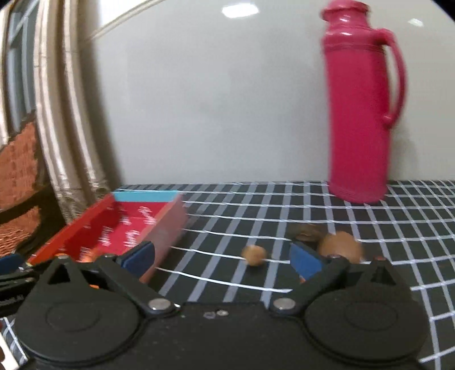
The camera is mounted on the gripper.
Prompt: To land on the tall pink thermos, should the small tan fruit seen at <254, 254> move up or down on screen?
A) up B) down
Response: A) up

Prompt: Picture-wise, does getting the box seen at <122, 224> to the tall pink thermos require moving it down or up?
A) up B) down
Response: A) up

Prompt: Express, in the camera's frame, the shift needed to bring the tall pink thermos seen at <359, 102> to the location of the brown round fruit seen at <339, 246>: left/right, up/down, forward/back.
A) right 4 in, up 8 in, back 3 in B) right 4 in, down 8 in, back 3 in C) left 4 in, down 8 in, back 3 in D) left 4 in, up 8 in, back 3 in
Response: C) left 4 in, down 8 in, back 3 in

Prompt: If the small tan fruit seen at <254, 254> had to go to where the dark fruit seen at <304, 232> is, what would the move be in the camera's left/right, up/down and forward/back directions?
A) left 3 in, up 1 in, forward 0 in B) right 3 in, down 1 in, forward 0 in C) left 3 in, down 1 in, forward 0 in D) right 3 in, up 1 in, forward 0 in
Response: D) right 3 in, up 1 in, forward 0 in

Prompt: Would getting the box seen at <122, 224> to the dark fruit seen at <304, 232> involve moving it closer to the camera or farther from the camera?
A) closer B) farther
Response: A) closer

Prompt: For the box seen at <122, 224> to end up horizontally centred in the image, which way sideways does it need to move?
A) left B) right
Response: B) right

